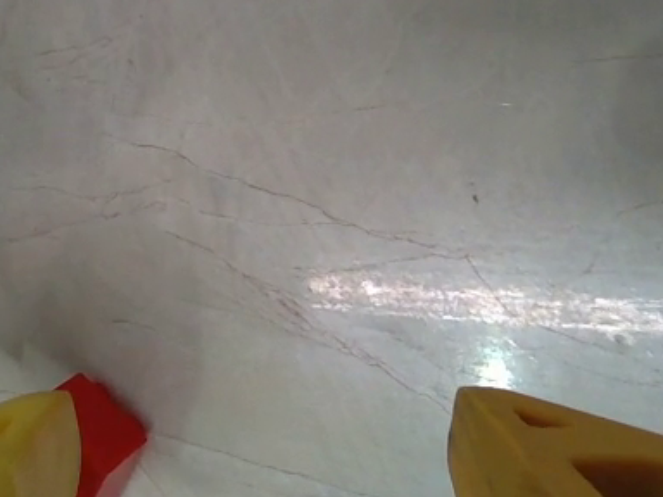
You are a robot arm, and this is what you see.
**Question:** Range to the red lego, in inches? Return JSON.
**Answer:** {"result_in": 8.2}

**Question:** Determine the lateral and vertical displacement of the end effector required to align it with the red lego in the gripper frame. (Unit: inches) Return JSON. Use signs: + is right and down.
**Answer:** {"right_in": -1.7, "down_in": 3.6}

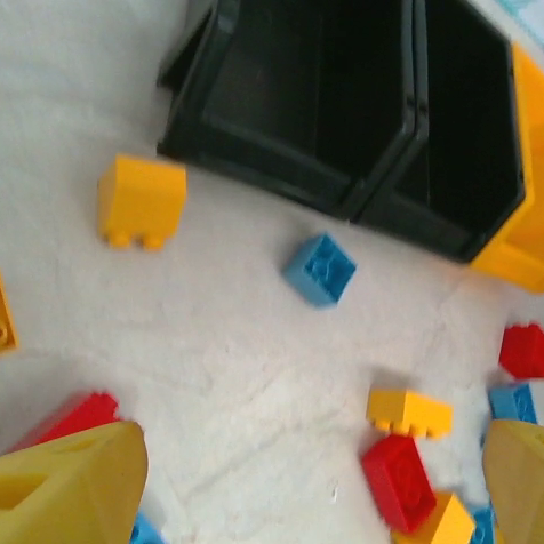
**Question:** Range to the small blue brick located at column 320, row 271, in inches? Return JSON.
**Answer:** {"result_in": 10.9}

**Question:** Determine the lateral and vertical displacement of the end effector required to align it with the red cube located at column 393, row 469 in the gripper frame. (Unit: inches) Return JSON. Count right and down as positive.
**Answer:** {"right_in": 2.0, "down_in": 6.0}

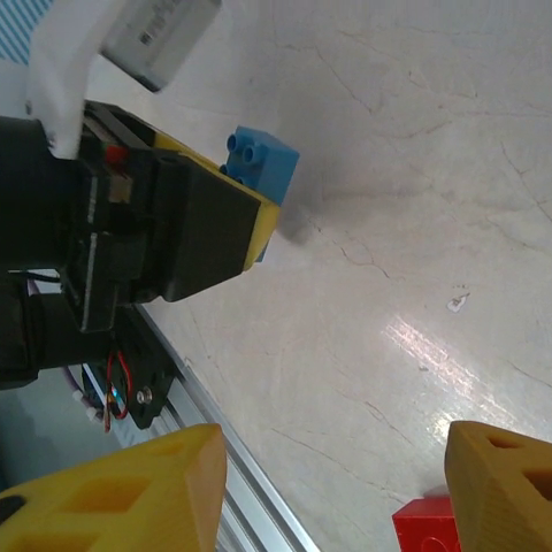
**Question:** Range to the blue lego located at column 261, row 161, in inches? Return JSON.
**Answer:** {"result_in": 8.6}

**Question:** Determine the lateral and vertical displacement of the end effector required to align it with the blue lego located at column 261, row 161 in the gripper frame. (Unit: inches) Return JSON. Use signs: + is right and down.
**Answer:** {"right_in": -1.3, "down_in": -1.0}

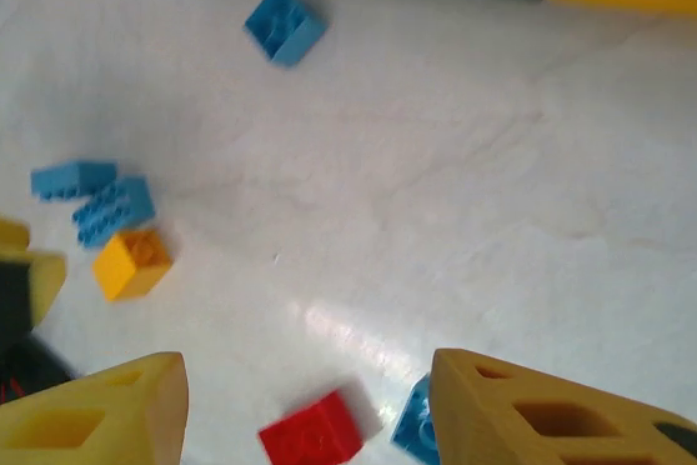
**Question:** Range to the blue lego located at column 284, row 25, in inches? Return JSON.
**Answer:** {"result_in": 10.8}

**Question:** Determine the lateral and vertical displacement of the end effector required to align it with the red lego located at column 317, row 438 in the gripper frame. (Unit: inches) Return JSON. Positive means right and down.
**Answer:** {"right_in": 0.3, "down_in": 6.0}

